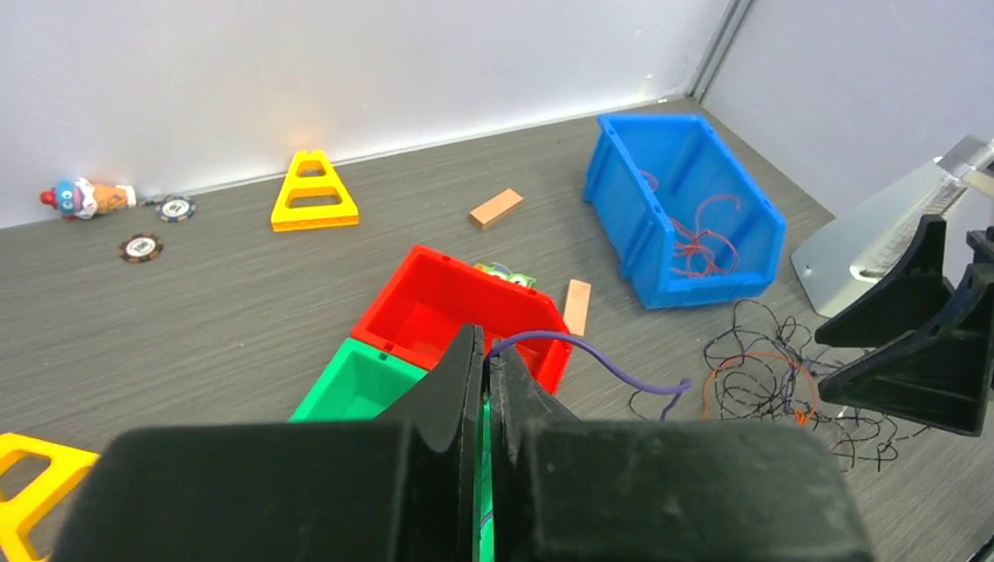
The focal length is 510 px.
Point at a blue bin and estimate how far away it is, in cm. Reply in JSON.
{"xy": [664, 164], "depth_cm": 70.5}
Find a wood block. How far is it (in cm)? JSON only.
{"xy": [495, 210], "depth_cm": 63.7}
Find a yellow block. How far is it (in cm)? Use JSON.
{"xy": [312, 180], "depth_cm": 61.4}
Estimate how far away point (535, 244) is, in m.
0.629
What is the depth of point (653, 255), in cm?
54.3
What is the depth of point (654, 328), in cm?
57.5
